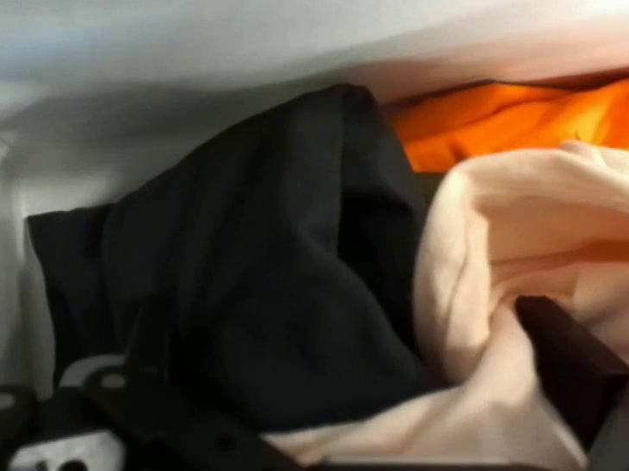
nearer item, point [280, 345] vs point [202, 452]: Point [202, 452].
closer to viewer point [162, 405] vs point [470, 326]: Point [162, 405].
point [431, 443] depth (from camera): 14 cm.
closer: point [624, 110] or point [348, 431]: Point [348, 431].
